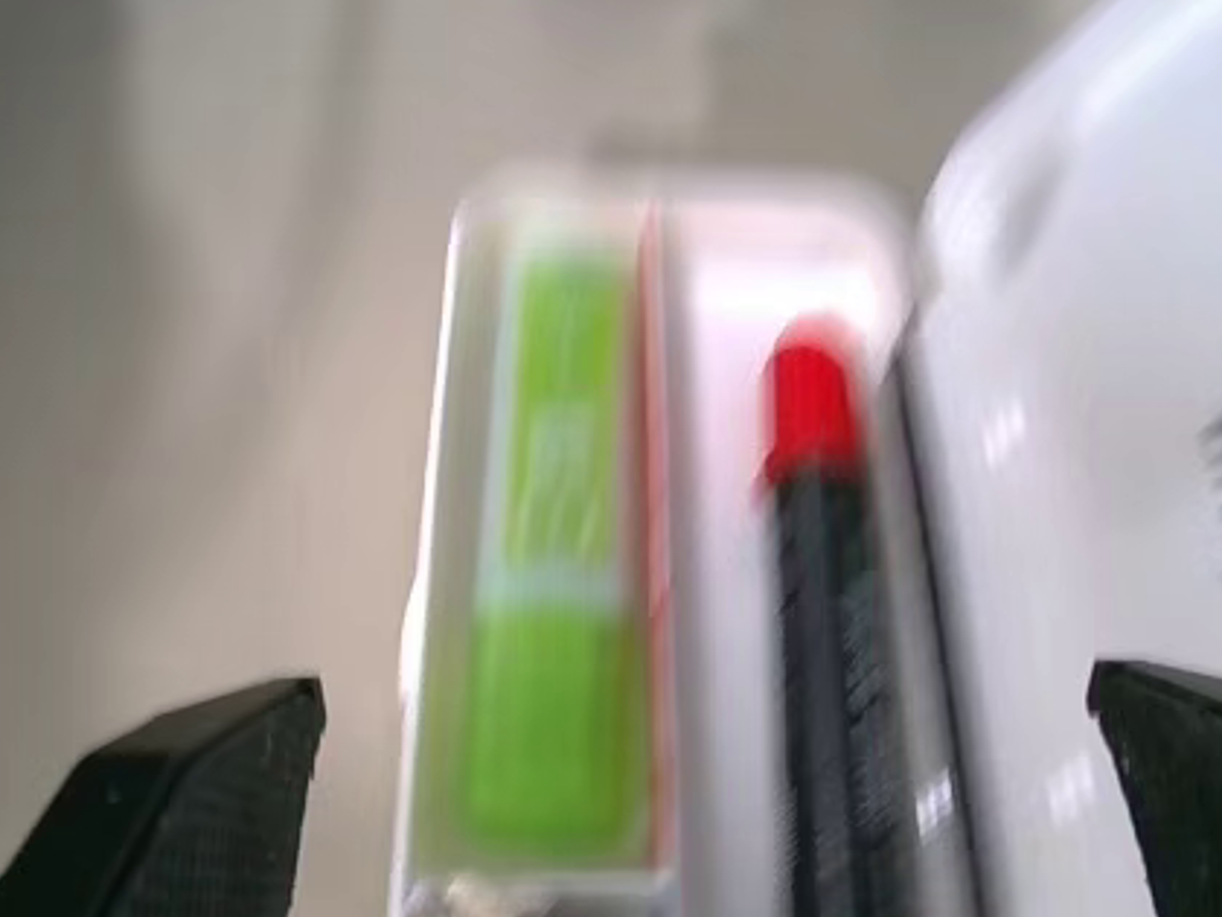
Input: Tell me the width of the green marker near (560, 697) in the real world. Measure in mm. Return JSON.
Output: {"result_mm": 22}
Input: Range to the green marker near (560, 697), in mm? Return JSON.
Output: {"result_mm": 167}
